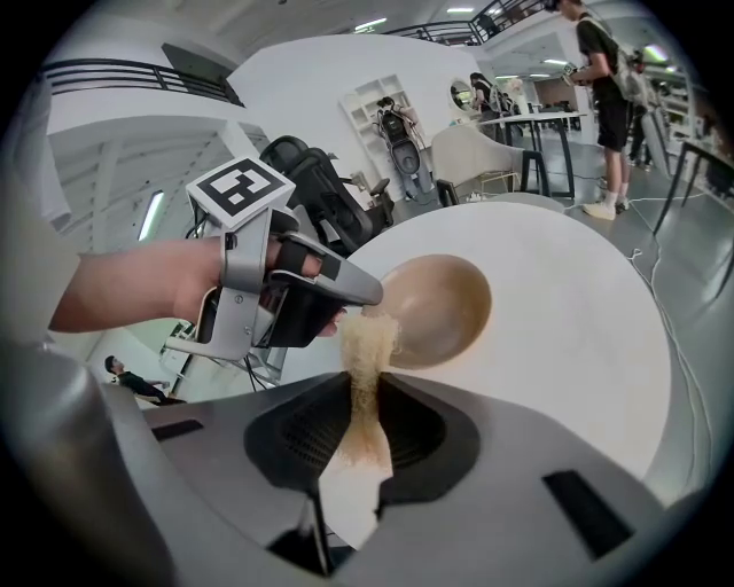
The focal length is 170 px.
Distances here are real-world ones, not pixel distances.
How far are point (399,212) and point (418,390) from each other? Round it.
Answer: about 2.45 m
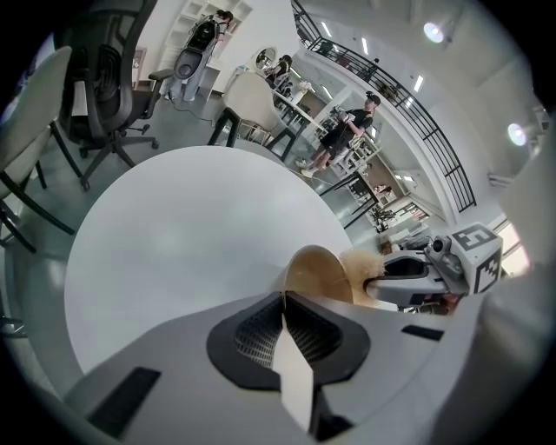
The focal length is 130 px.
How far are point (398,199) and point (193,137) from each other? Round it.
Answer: about 5.83 m
